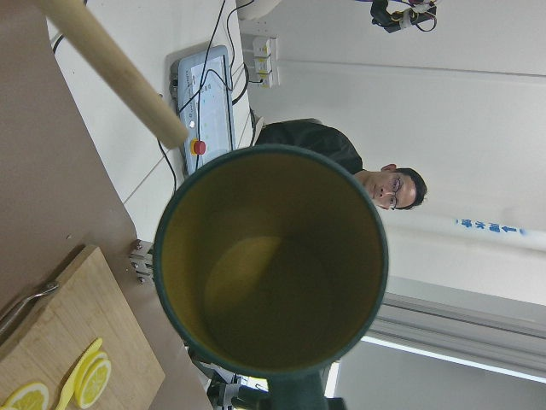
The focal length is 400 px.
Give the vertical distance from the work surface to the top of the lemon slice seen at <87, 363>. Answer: 0.028 m
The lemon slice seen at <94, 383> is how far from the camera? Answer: 0.480 m
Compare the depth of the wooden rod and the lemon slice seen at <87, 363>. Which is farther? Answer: the lemon slice
